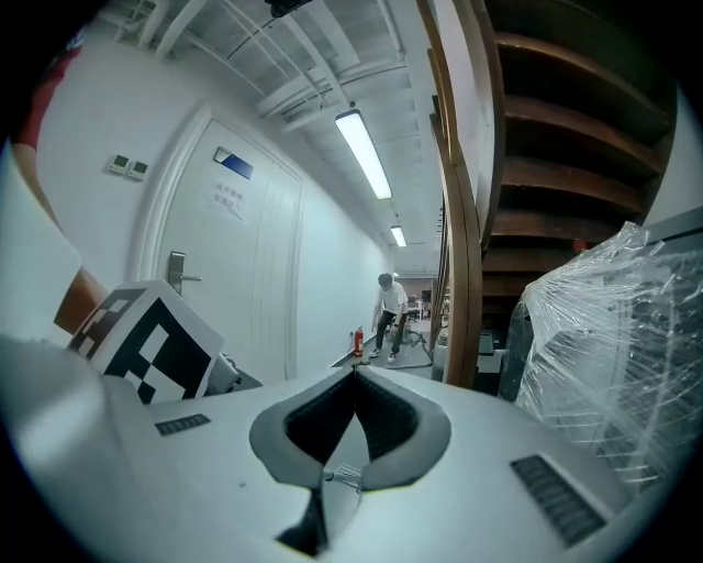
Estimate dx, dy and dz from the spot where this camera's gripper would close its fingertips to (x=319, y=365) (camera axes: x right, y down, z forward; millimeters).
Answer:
(-420, 965, 1770)

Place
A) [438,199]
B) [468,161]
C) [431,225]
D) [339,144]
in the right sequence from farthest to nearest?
[431,225] > [438,199] > [339,144] > [468,161]

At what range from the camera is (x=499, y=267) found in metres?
0.936

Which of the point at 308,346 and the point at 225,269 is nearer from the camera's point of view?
the point at 225,269

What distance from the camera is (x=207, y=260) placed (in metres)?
0.835

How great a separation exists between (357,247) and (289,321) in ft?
5.851

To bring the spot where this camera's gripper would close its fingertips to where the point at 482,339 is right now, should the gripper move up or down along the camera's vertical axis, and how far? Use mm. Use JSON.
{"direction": "down", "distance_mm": 397}

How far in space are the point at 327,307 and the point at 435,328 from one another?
2.137 meters

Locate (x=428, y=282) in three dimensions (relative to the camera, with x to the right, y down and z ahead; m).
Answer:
(1.921, -0.004, 4.044)

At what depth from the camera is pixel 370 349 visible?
309.8 cm

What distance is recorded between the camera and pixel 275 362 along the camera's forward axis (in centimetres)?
131.4

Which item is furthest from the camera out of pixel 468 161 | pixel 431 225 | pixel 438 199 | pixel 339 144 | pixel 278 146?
pixel 431 225

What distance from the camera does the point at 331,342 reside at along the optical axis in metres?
2.132

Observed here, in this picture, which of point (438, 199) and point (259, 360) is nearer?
point (259, 360)

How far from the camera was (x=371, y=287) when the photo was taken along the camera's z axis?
3515 mm

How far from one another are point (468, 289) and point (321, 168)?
6.900 ft

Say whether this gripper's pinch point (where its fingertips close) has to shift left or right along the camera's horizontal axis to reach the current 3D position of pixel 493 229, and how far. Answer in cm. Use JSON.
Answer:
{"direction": "right", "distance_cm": 81.2}

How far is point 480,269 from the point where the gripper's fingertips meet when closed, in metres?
1.045

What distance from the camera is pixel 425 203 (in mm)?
2759

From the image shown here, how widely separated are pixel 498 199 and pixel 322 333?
2021 millimetres

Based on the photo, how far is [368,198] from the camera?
280.2cm

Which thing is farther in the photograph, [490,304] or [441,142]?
[490,304]

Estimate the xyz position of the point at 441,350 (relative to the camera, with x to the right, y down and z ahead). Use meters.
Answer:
(0.723, 0.566, 1.233)

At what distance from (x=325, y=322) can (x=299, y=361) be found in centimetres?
57.8

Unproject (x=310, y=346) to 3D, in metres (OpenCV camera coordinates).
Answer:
(-0.487, 0.721, 1.745)

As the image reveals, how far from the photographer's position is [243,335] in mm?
1064

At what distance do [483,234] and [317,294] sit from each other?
1.648 meters
